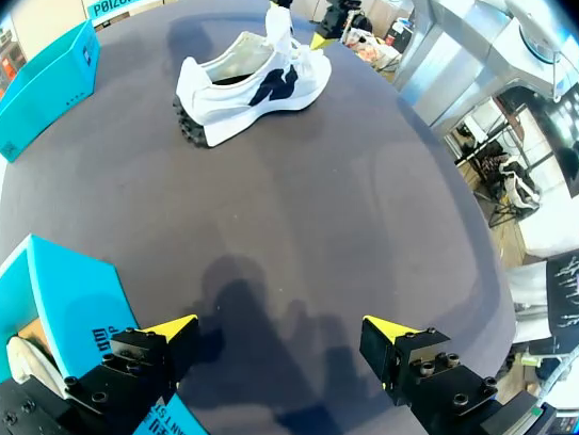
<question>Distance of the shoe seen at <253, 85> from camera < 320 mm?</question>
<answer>yes</answer>
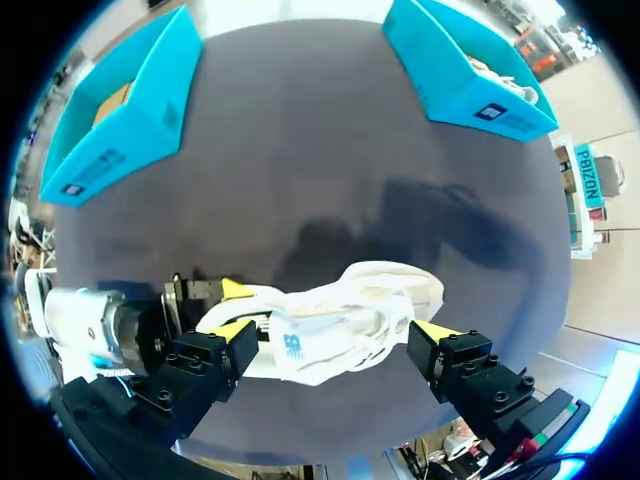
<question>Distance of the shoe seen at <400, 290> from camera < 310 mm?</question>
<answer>yes</answer>
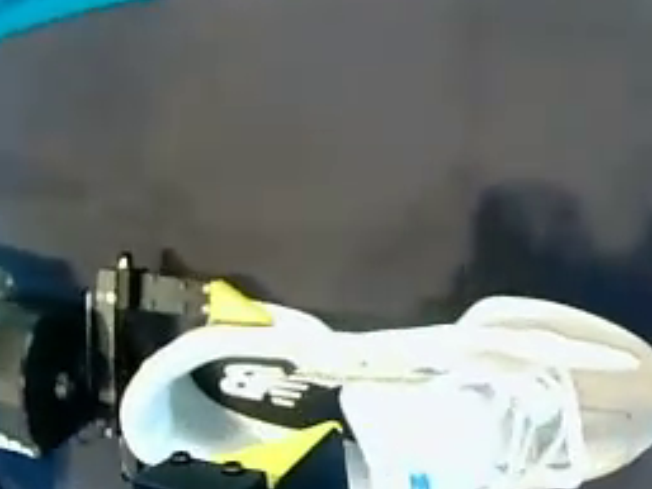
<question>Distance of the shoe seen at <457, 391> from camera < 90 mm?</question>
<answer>no</answer>
